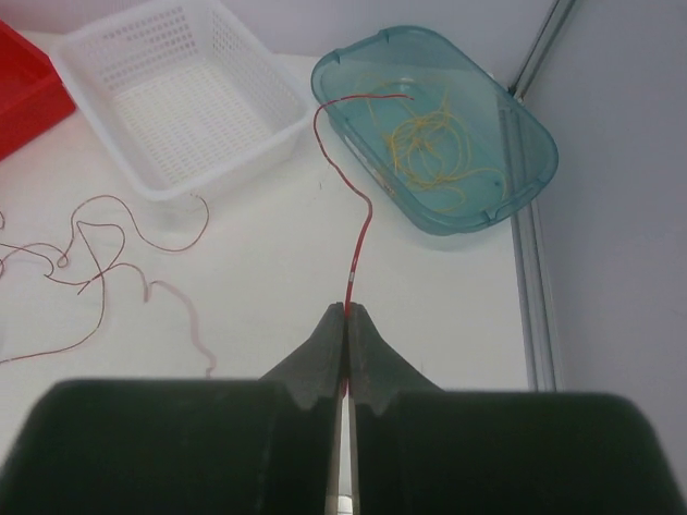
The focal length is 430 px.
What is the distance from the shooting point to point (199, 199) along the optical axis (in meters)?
0.59

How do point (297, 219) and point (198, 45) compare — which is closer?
point (297, 219)

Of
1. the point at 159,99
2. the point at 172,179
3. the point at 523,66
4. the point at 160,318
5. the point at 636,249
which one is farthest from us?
the point at 523,66

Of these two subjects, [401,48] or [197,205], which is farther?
[401,48]

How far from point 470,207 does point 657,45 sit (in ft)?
0.93

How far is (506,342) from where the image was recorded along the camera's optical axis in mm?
558

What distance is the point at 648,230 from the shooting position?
17.38 inches

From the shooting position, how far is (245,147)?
2.228 ft

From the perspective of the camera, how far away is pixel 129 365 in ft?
1.73

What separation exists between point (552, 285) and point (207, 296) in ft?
1.62

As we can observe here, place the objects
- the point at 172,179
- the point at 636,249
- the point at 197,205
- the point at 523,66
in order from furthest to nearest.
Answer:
the point at 523,66 > the point at 172,179 > the point at 197,205 > the point at 636,249

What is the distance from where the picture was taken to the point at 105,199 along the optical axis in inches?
24.85

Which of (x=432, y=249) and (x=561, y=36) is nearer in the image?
(x=432, y=249)

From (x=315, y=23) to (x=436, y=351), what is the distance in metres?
0.58

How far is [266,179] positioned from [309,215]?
9.4 centimetres

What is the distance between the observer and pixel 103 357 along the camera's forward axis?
0.53 metres

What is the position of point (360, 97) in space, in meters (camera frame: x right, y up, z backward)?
(0.030, 0.276, -0.733)

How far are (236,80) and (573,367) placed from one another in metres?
0.69

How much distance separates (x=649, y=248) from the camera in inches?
17.22

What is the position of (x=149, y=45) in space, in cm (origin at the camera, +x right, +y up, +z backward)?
(-32.0, 35.0, -69.9)

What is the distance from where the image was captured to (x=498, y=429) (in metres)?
0.03

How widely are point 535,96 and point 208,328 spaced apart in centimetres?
67.3

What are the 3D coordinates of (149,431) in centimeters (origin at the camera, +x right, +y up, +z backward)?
(-1.5, -1.3, -3.2)
